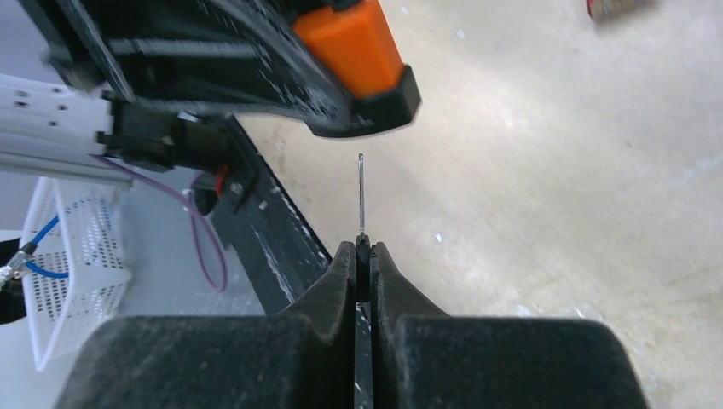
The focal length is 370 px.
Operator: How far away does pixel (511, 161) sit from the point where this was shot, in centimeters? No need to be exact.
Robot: It's about 26 centimeters away.
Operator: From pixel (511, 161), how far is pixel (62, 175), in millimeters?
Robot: roughly 778 millimeters
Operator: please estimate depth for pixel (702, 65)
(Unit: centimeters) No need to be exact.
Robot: Estimated at 20 centimeters.
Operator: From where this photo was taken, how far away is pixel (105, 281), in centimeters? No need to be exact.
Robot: 65 centimeters from the camera.
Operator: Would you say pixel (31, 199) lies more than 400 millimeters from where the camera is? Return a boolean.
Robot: True
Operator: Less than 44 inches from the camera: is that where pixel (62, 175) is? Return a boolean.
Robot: True
